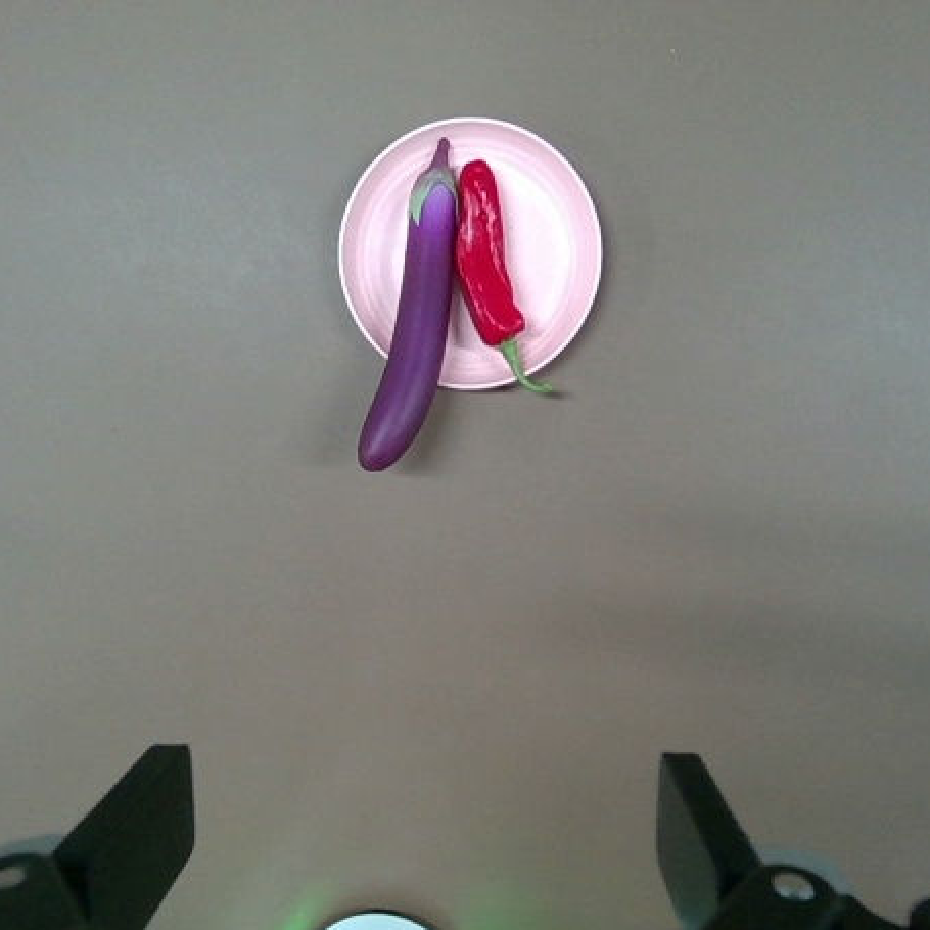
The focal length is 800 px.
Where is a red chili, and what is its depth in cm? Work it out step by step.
Location: (481, 244)
Opposite edges: (461, 172), (519, 383)
Size in the image = sqrt((519 - 461)^2 + (383 - 172)^2) = 219 px
Actual size ≈ 16.0 cm
Depth = focal length * actual size / size in the image = 800 * 16.0 / 219 = 58.4 cm
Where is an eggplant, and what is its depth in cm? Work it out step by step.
Location: (409, 383)
Opposite edges: (387, 466), (449, 168)
Size in the image = sqrt((449 - 387)^2 + (466 - 168)^2) = 304 px
Actual size ≈ 22.3 cm
Depth = focal length * actual size / size in the image = 800 * 22.3 / 304 = 58.7 cm
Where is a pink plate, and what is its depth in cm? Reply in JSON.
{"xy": [548, 215], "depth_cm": 60.3}
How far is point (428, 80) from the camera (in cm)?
59.7
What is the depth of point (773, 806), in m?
0.685
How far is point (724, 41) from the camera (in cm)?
58.5
